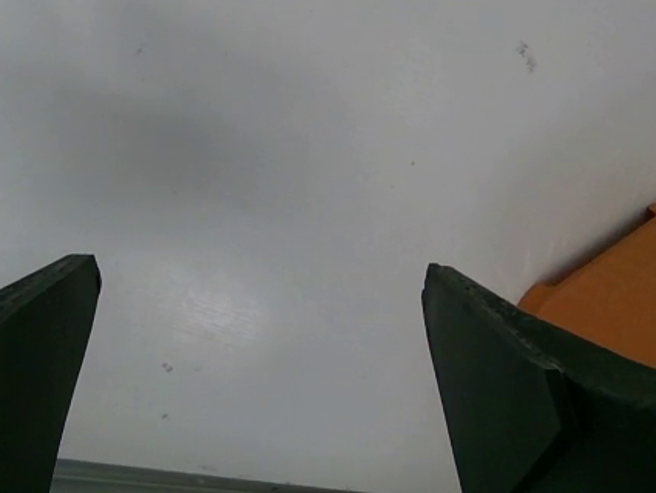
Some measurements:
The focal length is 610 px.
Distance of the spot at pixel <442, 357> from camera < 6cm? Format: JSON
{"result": false}
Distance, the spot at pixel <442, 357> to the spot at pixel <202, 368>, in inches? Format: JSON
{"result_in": 12.5}
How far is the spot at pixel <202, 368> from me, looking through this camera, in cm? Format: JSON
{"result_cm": 42.7}
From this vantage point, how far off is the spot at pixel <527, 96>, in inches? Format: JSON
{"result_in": 18.0}
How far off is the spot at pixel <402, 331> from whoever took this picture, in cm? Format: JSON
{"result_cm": 49.7}
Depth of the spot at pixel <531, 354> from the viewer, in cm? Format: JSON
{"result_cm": 9.0}
